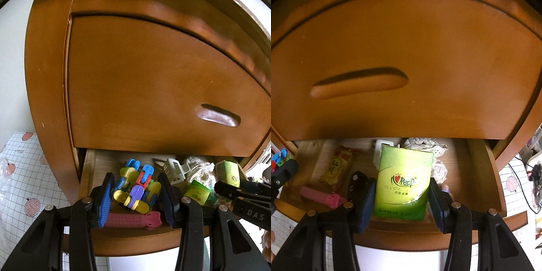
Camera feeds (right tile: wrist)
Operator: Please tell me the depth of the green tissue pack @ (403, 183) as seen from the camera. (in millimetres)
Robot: 97
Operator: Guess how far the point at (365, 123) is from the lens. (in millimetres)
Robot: 138
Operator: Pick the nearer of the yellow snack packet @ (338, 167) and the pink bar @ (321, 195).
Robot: pink bar
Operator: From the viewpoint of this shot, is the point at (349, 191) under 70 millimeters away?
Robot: no
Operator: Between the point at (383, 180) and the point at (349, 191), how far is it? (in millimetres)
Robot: 116
